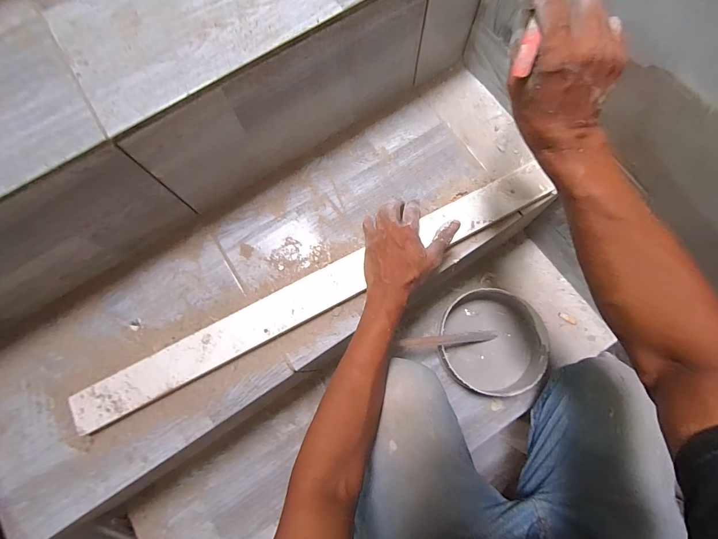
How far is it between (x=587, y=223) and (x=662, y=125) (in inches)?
7.04

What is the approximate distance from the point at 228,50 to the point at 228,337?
1.111 ft

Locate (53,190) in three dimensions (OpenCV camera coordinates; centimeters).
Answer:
(-31.7, -8.1, 35.1)

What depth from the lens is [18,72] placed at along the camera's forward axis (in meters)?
0.357

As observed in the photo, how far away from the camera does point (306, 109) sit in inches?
17.94

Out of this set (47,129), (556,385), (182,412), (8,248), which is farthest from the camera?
(556,385)

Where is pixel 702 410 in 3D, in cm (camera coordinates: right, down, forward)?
(23.9, 9.8, 23.6)

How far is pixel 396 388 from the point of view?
418 millimetres

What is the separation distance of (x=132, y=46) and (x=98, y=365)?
0.409 metres

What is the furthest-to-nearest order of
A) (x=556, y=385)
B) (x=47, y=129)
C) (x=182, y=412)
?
(x=556, y=385), (x=182, y=412), (x=47, y=129)

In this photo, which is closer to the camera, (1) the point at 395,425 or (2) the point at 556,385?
(1) the point at 395,425

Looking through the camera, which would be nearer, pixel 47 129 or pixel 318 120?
pixel 47 129

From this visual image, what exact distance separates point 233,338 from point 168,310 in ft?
0.371

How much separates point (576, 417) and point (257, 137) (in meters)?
0.593

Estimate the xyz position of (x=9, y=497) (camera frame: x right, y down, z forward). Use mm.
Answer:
(-446, 290, 432)

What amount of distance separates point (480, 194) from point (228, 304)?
0.399 m

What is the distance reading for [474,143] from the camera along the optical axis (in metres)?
0.536

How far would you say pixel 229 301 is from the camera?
487 mm

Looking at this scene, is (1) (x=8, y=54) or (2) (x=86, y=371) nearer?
(1) (x=8, y=54)

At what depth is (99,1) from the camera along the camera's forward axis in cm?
38.2

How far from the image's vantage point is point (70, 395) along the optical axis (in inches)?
17.56

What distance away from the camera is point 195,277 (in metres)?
0.494

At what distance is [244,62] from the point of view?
35.6 cm
